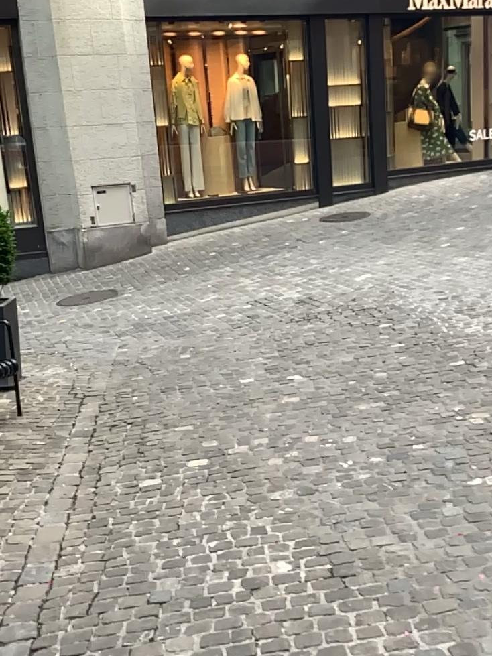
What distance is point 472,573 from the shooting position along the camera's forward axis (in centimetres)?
349

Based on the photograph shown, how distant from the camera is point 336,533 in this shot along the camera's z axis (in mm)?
4033

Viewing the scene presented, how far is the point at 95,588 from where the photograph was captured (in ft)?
12.6

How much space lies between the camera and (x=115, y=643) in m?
3.37

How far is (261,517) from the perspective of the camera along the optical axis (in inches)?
170
